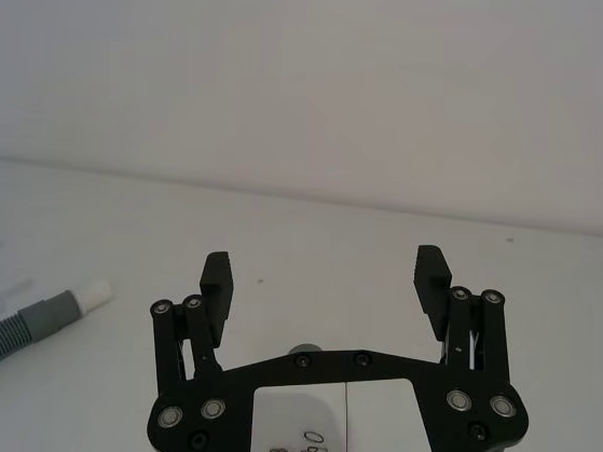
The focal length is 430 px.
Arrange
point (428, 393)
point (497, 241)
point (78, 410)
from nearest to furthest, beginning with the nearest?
point (428, 393) → point (78, 410) → point (497, 241)

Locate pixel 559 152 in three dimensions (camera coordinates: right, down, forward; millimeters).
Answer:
(301, -86, 487)

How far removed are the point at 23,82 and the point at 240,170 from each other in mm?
346

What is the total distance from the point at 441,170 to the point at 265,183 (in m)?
0.24

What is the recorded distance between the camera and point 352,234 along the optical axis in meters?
0.51

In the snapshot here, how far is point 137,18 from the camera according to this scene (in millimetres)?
514

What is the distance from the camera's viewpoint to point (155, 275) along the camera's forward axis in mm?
469

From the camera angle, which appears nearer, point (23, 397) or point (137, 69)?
point (23, 397)

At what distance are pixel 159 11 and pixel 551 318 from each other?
548 mm

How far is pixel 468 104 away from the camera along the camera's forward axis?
0.49 metres

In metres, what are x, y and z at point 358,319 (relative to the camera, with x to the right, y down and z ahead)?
(0.055, 0.090, 0.409)

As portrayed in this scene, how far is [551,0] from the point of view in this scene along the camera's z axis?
1.366ft

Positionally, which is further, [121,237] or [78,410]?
[121,237]

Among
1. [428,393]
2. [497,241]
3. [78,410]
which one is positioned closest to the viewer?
[428,393]

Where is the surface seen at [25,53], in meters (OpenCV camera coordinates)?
(-0.385, -0.241, 0.584)

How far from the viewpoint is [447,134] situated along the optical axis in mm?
510

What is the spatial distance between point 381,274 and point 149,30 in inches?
16.01

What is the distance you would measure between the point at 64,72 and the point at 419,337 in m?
0.58

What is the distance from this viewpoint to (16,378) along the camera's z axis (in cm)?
37.2

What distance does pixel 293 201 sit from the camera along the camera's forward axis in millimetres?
577

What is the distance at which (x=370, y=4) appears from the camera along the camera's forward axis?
1.472ft

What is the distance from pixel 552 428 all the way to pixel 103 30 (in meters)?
0.64
